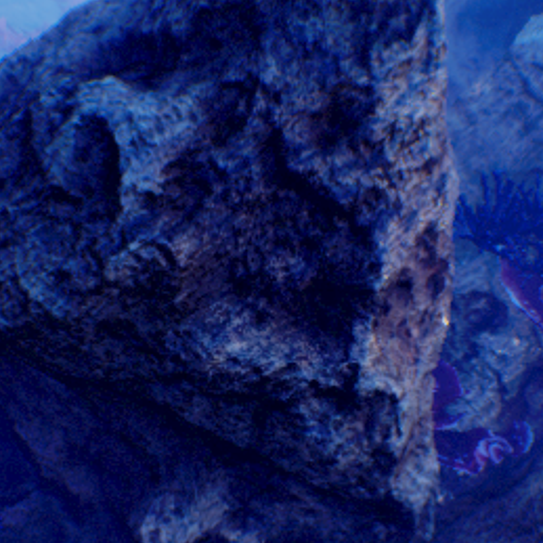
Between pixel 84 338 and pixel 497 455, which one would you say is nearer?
pixel 84 338

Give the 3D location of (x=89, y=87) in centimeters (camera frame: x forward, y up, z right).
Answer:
(305, 78, -80)

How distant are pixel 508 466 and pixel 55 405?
3.13m

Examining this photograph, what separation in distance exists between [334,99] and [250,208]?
0.57 metres

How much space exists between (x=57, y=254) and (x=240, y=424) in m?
1.19

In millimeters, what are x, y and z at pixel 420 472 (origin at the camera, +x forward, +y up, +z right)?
(3617, -1131, 825)

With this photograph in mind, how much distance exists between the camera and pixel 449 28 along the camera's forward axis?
826cm

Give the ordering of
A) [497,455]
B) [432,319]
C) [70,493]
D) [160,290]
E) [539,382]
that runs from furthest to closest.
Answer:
[539,382] → [497,455] → [70,493] → [432,319] → [160,290]

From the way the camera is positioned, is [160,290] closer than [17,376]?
Yes

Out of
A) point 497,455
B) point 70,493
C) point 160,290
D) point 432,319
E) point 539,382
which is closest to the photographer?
point 160,290

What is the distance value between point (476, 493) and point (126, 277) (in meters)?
3.18

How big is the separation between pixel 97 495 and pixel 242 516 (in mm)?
1114

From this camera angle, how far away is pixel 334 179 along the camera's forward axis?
9.79 ft

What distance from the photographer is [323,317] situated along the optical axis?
3.20 metres

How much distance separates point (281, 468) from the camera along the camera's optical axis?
340cm

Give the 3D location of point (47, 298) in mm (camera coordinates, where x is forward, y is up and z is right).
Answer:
(2828, -130, -948)

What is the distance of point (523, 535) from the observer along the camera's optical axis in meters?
3.69

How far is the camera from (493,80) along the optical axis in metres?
6.09

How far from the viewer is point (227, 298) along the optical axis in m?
3.05

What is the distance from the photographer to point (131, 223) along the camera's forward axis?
272cm

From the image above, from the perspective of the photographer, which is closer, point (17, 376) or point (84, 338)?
point (84, 338)

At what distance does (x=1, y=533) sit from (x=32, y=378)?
124 cm

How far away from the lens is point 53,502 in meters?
4.29
